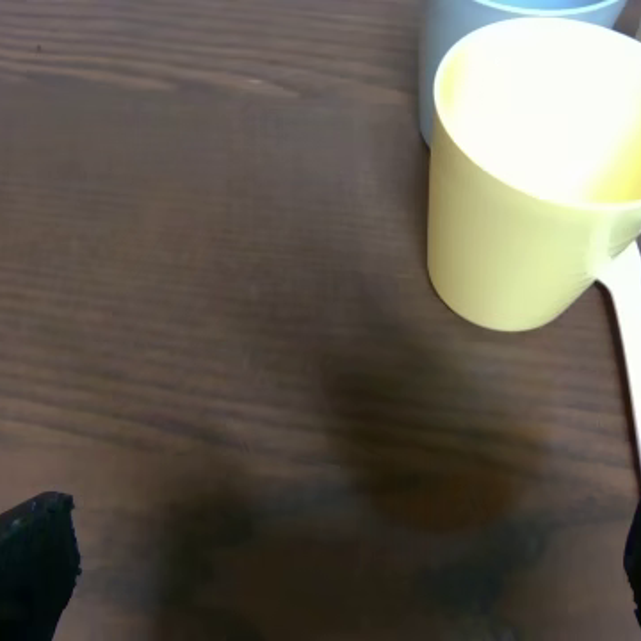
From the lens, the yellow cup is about 20.4 cm away.
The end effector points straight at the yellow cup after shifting 8.0 cm to the right and 4.0 cm up.
